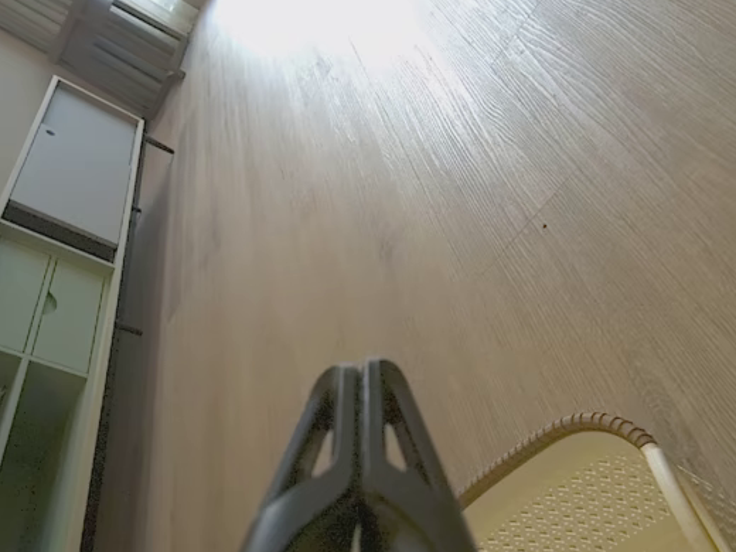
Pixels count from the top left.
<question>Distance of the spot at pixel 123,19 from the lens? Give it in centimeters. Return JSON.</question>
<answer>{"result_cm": 330.0}</answer>
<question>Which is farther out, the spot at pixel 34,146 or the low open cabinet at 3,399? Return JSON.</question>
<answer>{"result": "spot at pixel 34,146"}</answer>
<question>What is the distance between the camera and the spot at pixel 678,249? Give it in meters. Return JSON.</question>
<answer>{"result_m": 0.623}</answer>
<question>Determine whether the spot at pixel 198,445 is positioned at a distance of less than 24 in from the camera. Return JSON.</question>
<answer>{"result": false}</answer>
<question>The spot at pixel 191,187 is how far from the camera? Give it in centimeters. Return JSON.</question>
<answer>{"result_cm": 230.8}</answer>
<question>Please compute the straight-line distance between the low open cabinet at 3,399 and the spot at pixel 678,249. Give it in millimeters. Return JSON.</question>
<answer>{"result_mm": 1493}</answer>
